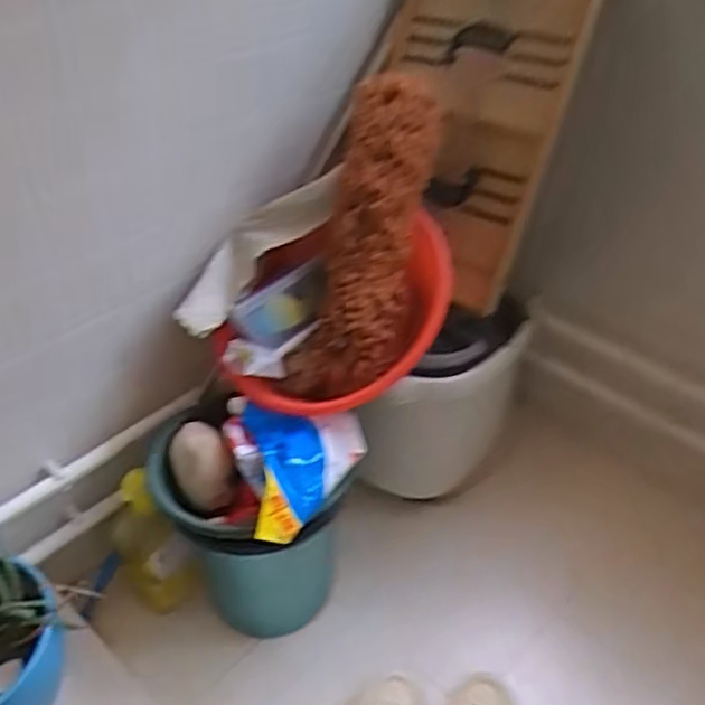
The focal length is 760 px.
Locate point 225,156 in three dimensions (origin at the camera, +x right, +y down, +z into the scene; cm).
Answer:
(-15.1, -23.4, 89.9)

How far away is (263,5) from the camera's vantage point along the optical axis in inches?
22.71

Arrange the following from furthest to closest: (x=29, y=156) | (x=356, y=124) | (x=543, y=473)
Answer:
(x=543, y=473) > (x=356, y=124) > (x=29, y=156)

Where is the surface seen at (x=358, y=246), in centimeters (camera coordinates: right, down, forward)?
(0.7, -12.7, 90.5)

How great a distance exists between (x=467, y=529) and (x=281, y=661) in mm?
350

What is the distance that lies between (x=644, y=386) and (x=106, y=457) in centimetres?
80.6

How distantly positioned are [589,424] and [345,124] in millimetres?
623

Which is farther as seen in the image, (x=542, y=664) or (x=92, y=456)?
(x=542, y=664)

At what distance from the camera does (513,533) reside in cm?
119.7

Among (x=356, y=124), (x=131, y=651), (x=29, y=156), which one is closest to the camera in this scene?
(x=29, y=156)

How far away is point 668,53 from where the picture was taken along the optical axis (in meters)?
0.997

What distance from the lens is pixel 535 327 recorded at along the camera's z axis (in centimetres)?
115.9

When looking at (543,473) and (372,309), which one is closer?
(372,309)

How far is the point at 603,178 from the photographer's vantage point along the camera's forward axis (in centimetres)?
112.7

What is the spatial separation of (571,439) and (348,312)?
0.488 metres

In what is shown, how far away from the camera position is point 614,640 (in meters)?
1.121

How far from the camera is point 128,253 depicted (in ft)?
3.098

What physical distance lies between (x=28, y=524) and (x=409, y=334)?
575mm

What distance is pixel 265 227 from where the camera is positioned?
92.7cm

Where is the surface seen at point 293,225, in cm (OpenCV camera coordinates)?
(-7.2, -15.5, 92.3)

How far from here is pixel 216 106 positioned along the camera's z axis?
0.778m

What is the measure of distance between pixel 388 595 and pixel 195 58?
0.834 meters

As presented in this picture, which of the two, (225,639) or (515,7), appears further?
(225,639)
